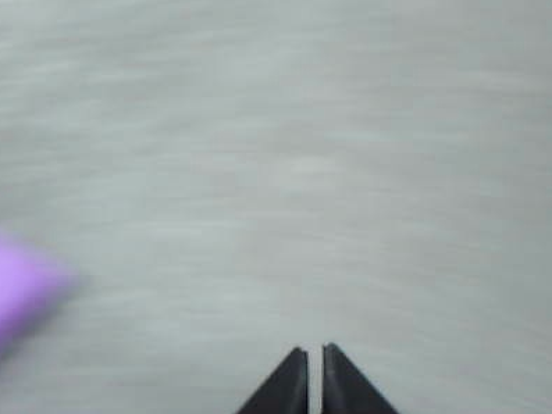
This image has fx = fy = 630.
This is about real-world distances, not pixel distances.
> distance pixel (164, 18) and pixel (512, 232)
The 3D distance between pixel (164, 18) and pixel (512, 232) comes to 36.1 cm.
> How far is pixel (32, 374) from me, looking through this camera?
Pixel (32, 374) has a depth from the camera of 31.8 cm.
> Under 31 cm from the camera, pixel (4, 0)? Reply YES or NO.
NO.
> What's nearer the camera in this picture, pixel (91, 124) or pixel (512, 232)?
For pixel (91, 124) versus pixel (512, 232), closer to the camera is pixel (512, 232).
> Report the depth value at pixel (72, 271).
The camera sees pixel (72, 271) at a depth of 36.6 cm.
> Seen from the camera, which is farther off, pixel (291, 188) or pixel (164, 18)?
Between pixel (164, 18) and pixel (291, 188), the one that lies farther from the camera is pixel (164, 18).
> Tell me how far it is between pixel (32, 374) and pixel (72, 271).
Measured in 3D, the distance from pixel (32, 374) to pixel (72, 271) is 6.6 cm.
